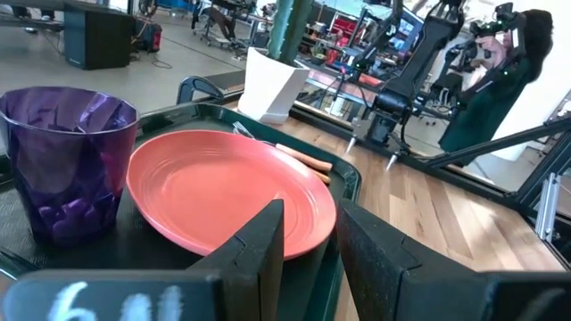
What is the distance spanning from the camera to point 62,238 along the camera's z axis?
23.6 centimetres

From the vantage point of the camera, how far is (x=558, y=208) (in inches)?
23.69

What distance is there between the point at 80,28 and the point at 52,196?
11.345 feet

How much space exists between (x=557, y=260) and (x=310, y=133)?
0.53 meters

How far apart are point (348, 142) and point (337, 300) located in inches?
20.62

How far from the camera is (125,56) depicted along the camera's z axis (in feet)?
10.97

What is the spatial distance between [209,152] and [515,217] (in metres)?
0.68

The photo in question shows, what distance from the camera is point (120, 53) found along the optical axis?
3.27 meters

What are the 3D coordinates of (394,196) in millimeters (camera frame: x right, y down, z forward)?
(202, 63, 542)

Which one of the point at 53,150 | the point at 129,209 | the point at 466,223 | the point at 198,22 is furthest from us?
the point at 198,22

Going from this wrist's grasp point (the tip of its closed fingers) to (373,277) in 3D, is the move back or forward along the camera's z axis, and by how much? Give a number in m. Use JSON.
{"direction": "back", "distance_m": 0.036}

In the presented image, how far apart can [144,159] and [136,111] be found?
117mm

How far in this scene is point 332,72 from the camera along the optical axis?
5.769 feet

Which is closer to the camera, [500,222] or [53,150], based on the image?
[53,150]

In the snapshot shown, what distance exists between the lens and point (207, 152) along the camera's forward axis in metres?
0.43

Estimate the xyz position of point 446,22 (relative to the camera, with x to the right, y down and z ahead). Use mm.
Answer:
(377, -333, 678)

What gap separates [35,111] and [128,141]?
3.12 inches

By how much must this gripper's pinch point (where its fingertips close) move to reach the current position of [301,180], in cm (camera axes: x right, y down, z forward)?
(1.0, 0.7, 31.6)

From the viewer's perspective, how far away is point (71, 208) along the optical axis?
8.82 inches

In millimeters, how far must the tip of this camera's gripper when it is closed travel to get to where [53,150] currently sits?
187

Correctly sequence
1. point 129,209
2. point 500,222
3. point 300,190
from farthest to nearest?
point 500,222 > point 300,190 > point 129,209

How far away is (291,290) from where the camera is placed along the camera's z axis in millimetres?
277

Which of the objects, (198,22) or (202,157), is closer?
(202,157)

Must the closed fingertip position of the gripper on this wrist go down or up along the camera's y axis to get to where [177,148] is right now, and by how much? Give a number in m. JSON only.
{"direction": "up", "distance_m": 0.039}

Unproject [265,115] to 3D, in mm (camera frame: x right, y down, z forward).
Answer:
(-50, -109, 662)

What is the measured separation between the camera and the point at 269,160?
0.45 metres
